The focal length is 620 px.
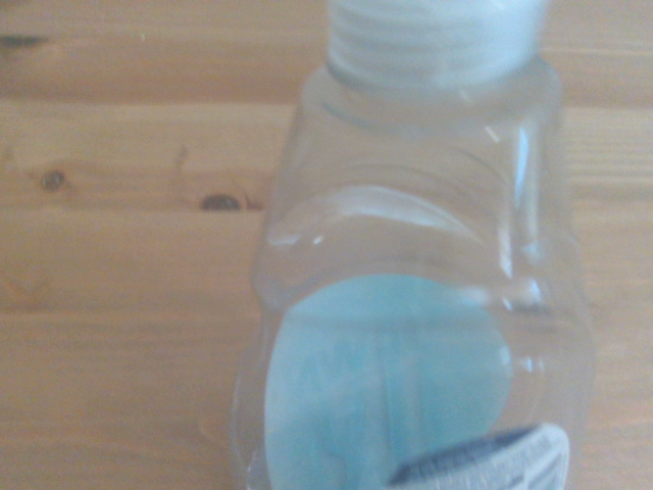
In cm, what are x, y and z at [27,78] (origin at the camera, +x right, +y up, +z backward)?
(-14.7, 8.7, -31.0)

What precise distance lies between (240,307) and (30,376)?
0.091 m

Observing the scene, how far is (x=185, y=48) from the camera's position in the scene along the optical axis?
32.4cm

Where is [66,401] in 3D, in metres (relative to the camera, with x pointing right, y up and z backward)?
(-0.106, -0.062, -0.258)

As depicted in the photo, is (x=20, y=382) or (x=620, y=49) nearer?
(x=20, y=382)

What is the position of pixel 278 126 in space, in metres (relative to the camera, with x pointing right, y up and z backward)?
(-0.023, 0.064, -0.314)

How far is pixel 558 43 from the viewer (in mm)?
346

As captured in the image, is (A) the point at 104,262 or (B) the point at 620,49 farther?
(B) the point at 620,49

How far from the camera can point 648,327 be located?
11.40 inches

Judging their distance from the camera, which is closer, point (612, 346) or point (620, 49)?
point (612, 346)

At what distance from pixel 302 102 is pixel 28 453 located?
0.670 ft

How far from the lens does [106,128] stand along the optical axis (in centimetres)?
30.5

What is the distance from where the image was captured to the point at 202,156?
0.304 m

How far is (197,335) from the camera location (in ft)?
0.895

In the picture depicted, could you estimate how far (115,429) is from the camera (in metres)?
0.255

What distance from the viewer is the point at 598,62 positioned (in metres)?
0.344

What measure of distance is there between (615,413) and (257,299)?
16.5 centimetres

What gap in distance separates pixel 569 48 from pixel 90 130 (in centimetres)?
25.9

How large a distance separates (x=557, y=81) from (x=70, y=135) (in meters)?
0.254

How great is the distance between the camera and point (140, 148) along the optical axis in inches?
11.90

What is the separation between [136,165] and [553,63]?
22.9cm
